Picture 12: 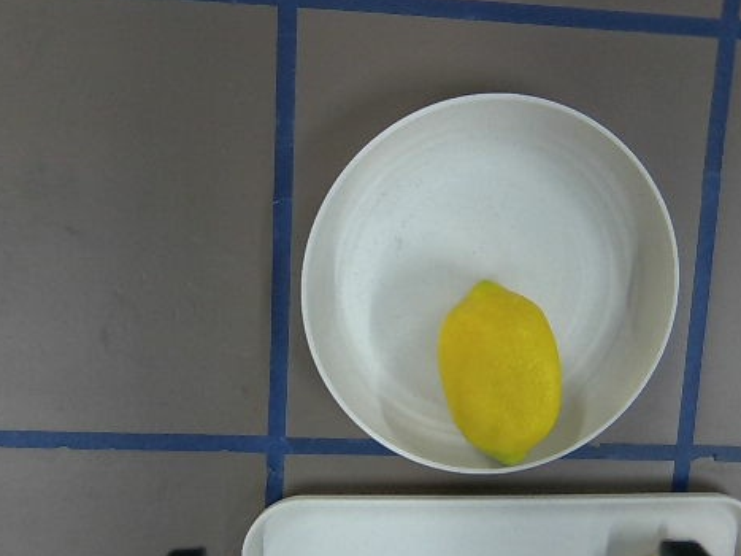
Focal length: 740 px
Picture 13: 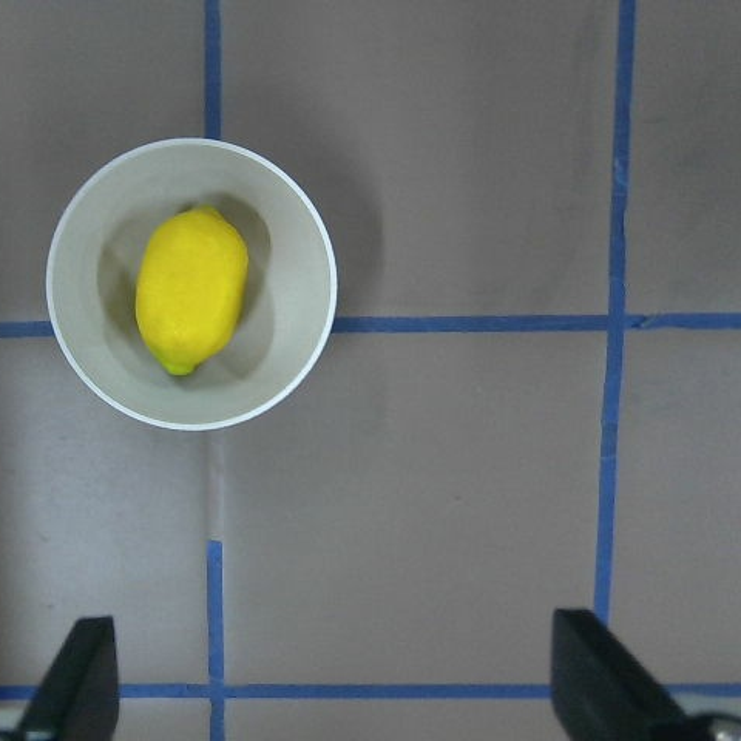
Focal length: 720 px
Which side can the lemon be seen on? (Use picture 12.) Right
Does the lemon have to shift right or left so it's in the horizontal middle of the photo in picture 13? Right
